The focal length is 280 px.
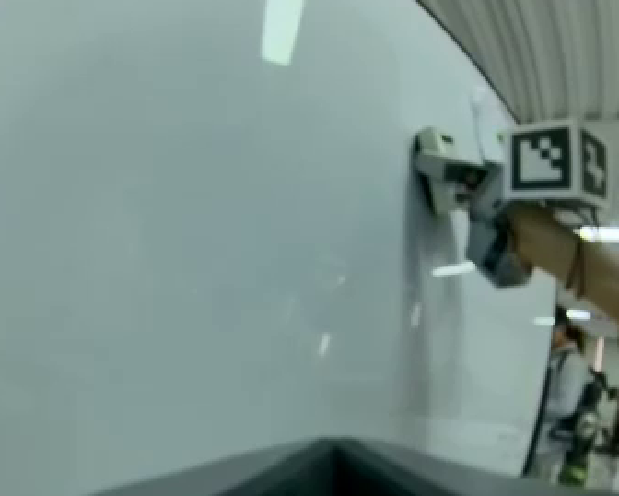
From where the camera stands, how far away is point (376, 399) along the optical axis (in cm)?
26.0

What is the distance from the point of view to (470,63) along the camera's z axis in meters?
0.505

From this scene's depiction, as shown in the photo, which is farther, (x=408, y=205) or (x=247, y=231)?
(x=408, y=205)

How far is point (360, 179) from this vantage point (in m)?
0.289

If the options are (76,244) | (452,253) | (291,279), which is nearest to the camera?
(76,244)

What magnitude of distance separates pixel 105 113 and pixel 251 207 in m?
0.138

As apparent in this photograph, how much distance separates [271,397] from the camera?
0.211 m

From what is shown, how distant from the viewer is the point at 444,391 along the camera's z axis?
31.7cm

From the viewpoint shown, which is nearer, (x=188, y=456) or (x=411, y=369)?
(x=188, y=456)

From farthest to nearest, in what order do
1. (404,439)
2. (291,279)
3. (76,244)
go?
(404,439) → (291,279) → (76,244)

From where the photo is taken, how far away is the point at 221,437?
0.186 m

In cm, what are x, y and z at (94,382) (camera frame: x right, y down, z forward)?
(-15.3, 8.7, 15.5)

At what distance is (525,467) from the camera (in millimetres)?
485

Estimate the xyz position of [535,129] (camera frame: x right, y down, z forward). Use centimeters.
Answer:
(18.5, -10.8, 19.0)

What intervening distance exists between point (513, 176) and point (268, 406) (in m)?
0.292

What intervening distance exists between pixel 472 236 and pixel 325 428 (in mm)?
254

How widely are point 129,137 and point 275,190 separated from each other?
0.123m

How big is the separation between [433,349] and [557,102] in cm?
222.5

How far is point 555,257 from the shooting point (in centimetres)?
20.9

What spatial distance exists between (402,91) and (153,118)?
12.06 inches

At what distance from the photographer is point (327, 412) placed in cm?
23.1

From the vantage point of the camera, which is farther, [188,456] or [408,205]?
[408,205]

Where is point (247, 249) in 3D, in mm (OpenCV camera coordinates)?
(-49, 1, 223)
